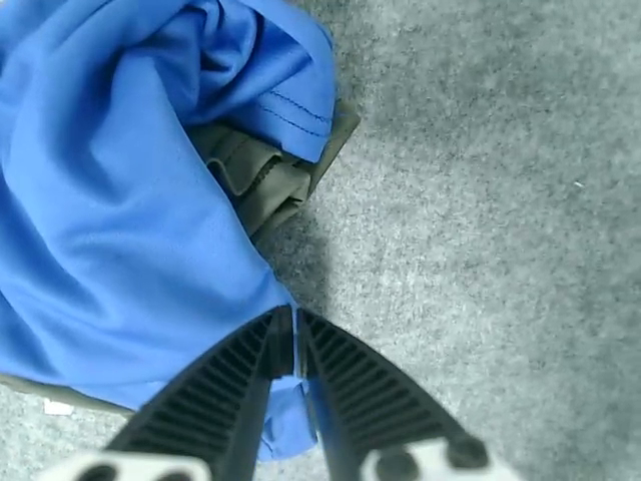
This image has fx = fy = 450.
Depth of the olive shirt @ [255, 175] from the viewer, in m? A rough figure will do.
0.17
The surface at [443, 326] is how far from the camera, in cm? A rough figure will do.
23
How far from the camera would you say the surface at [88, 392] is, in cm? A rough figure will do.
18
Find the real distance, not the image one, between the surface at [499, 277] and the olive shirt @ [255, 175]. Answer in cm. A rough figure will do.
13
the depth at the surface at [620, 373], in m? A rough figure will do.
0.23
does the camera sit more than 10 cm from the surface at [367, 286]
Yes.
